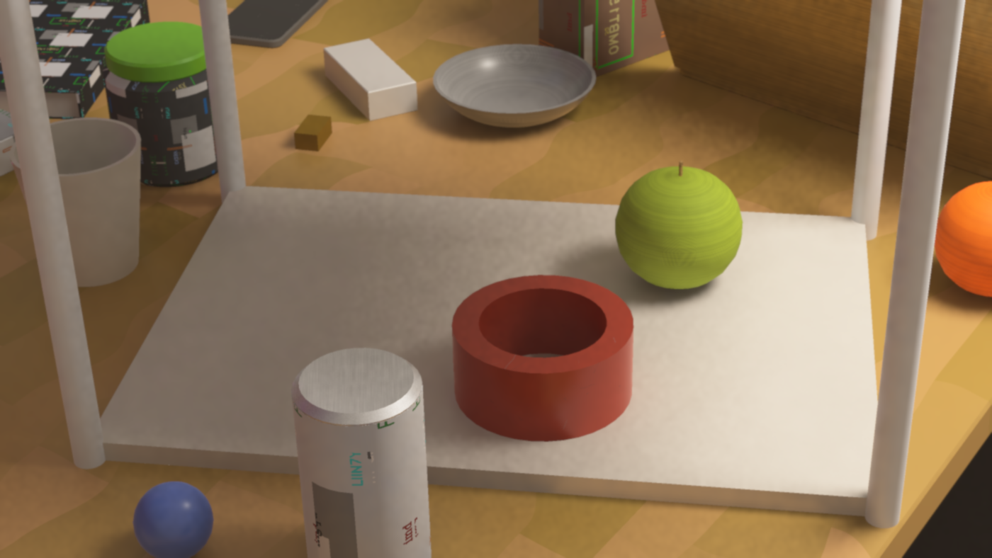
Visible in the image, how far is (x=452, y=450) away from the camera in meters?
1.014

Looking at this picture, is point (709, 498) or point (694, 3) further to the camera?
point (694, 3)

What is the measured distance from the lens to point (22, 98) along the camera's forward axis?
903 mm

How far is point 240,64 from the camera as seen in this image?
1.512 meters

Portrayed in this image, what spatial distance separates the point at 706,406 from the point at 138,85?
1.637 ft

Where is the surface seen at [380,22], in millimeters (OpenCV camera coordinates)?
(-104, -231, 1583)

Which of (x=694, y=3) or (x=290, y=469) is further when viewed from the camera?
(x=694, y=3)

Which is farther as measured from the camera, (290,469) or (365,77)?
(365,77)

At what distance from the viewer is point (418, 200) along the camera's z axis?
1.271 metres

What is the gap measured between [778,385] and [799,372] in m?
0.020

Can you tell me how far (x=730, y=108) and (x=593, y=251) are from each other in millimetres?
273

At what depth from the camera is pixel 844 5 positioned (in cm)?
126.5

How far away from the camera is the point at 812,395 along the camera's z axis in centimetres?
105.3

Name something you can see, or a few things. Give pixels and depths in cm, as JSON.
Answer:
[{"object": "can", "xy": [362, 456], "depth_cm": 86.9}, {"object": "jar", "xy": [164, 100], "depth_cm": 127.9}]

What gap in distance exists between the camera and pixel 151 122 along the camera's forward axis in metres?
1.288

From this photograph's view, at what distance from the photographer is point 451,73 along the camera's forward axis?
4.709 ft

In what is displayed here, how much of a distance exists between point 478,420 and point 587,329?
0.094 meters

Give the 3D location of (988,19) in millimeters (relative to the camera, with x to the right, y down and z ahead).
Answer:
(330, -174, 1178)
